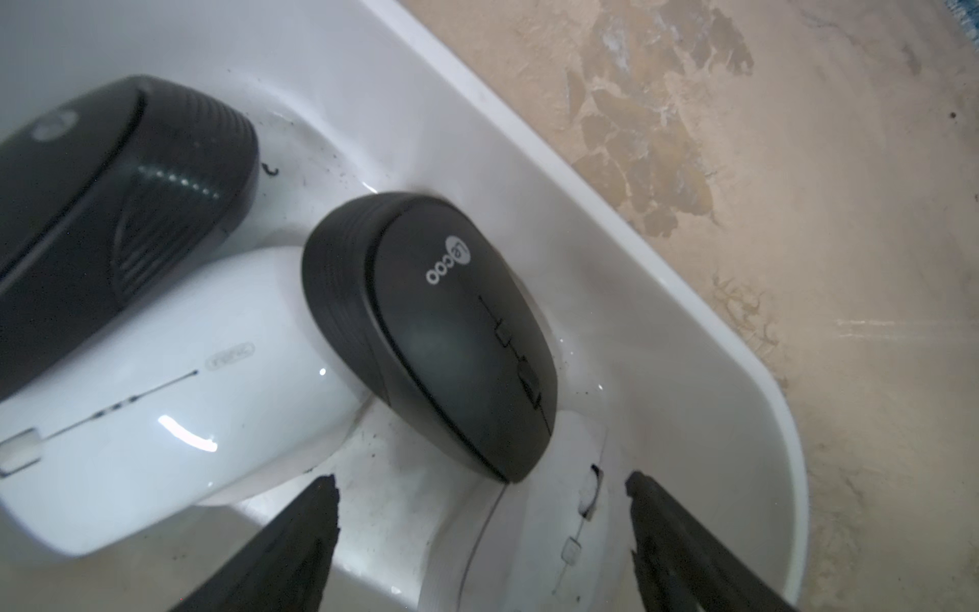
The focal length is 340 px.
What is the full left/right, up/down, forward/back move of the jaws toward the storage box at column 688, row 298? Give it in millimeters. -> 55 to the right, 47 up, 22 forward
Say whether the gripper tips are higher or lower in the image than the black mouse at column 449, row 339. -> lower
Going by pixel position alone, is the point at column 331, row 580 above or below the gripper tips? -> below
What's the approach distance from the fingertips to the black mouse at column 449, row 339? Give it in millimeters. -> 21
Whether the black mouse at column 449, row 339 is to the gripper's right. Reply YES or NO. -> NO
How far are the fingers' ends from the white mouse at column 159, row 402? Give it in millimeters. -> 89
